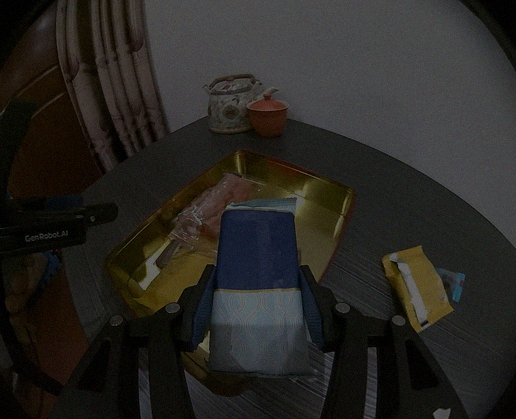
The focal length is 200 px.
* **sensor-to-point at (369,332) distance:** 6.1 centimeters
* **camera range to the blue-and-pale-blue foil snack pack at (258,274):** 10.4 centimeters
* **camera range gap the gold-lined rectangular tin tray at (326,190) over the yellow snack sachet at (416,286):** 8.3 centimeters
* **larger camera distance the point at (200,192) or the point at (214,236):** The point at (200,192)
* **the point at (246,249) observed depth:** 11.2 centimeters
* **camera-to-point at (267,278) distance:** 10.3 centimeters
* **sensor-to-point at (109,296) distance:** 17.9 centimeters
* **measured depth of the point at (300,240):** 22.3 centimeters
